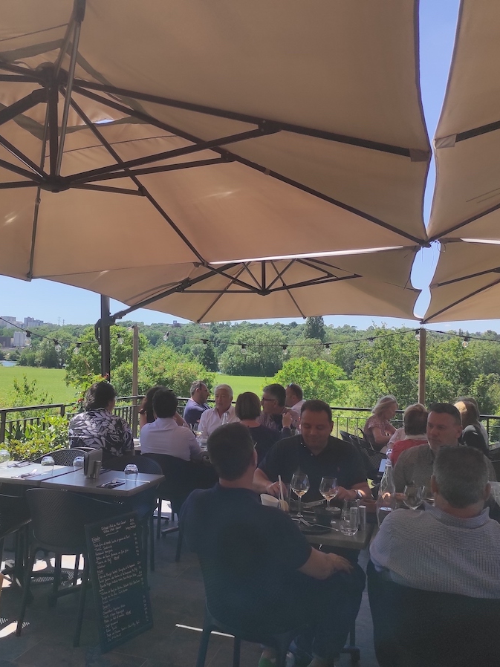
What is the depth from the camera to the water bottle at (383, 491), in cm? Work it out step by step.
Edge pixels: (390, 463), (380, 525)
True span parallel to the image plane ≈ 32.6 cm
Span in pixels = √((390 - 380)² + (525 - 463)²) = 63 px
Focal length ≈ 590 px
Depth = focal length · true span / span in pixels = 590 · 32.6 / 63 = 305.3 cm
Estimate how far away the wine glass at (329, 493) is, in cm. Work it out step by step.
Edge pixels: (327, 476), (329, 506)
True span parallel to the image plane ≈ 15.2 cm
Span in pixels = √((329 - 327)² + (506 - 476)²) = 30 px
Depth = focal length · true span / span in pixels = 590 · 15.2 / 30 = 298.9 cm
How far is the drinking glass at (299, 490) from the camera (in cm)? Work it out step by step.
Edge pixels: (299, 469), (300, 516)
True span parallel to the image plane ≈ 23.5 cm
Span in pixels = √((300 - 299)² + (516 - 469)²) = 47 px
Depth = focal length · true span / span in pixels = 590 · 23.5 / 47 = 295.0 cm
